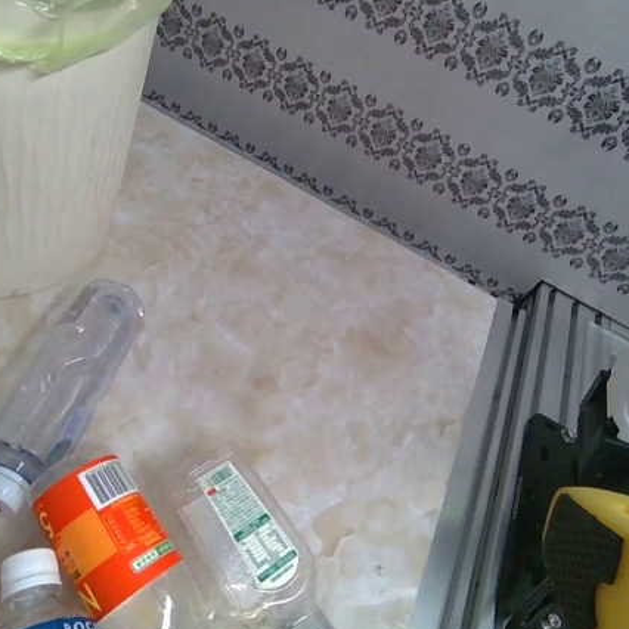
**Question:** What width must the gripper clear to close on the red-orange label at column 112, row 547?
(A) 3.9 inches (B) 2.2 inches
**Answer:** (B) 2.2 inches

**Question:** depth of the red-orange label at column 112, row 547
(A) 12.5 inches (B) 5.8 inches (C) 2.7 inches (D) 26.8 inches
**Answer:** (A) 12.5 inches

